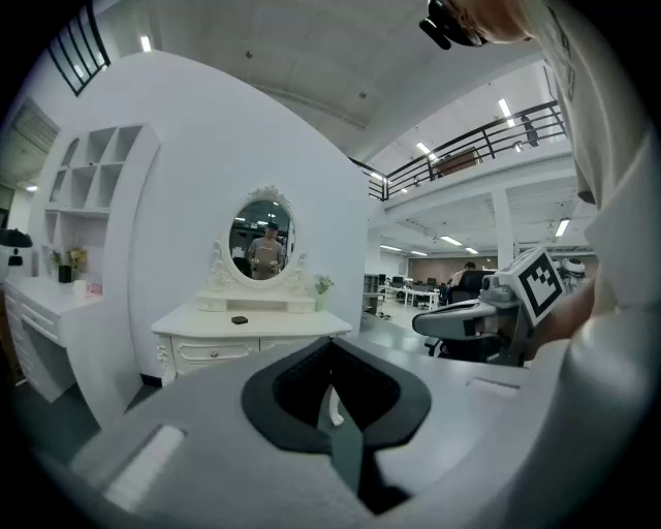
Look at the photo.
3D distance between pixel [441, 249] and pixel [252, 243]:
5.64 meters
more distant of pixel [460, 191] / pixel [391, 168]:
pixel [391, 168]
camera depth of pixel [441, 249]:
4.63 meters
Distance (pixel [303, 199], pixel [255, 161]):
0.48 meters
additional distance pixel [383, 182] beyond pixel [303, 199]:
2.32 meters
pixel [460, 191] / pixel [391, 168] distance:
2.46 meters
